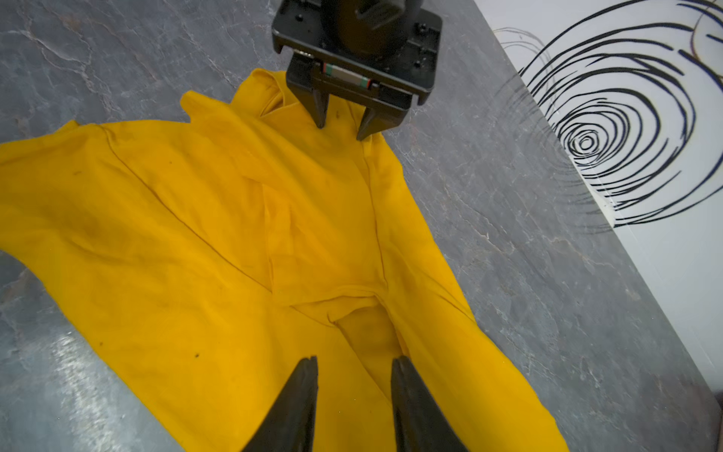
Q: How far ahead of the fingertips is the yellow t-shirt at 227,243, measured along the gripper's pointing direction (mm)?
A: approx. 94 millimetres
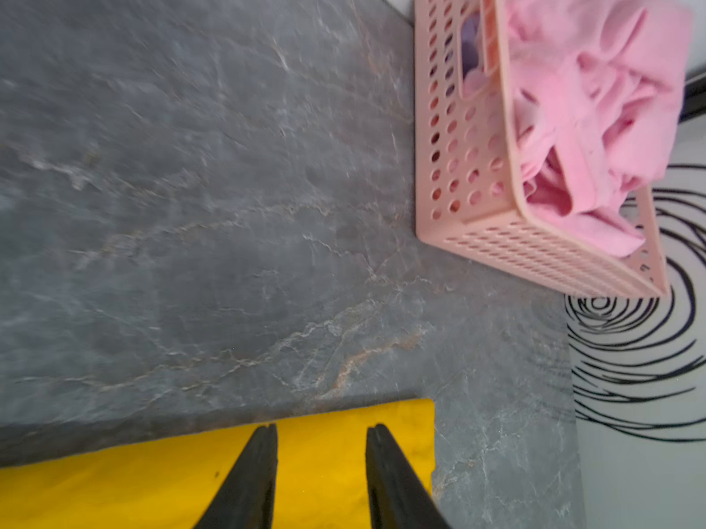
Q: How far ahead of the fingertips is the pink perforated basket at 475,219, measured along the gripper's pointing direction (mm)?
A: approx. 124 millimetres
